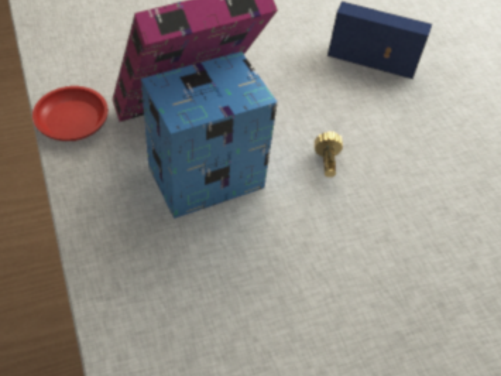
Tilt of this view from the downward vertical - 39°
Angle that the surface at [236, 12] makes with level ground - 31°
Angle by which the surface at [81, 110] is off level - 0°
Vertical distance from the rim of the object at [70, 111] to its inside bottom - 1 centimetre
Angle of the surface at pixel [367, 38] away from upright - 0°
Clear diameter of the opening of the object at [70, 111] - 7 centimetres
